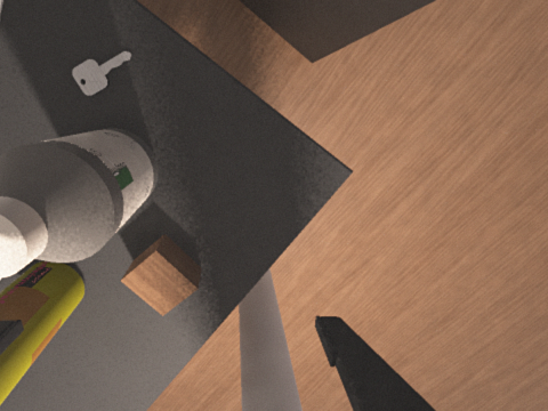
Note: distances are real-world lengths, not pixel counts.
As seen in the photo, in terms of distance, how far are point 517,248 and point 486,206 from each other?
9.36 inches

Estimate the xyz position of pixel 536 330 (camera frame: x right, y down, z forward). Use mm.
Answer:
(1081, 525, 1346)

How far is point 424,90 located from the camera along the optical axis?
3.045ft

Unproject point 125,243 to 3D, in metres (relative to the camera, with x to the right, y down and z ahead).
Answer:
(-0.136, 0.035, 0.240)

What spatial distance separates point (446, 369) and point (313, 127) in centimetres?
124.6

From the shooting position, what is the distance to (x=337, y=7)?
0.493 metres

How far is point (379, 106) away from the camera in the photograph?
0.924 m

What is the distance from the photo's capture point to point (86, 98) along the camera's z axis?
19.7cm

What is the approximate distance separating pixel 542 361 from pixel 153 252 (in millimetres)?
1862

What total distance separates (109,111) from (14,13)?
8.5cm

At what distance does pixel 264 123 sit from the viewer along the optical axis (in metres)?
0.224

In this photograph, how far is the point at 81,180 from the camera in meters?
0.124

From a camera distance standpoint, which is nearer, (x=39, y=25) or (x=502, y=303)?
(x=39, y=25)

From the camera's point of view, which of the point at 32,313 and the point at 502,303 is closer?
the point at 32,313

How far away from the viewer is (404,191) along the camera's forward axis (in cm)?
103.6

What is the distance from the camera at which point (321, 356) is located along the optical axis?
1.251m
